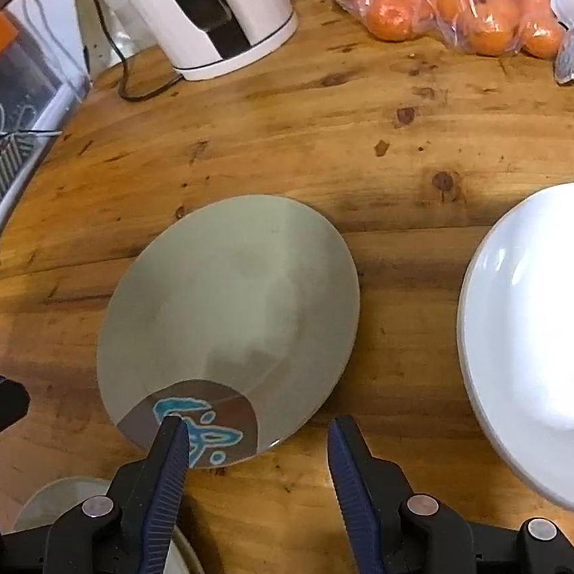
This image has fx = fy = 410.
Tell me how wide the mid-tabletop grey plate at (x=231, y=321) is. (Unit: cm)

My estimate is 14.8 cm.

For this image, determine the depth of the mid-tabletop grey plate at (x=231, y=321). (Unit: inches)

About 8.3 in from the camera.

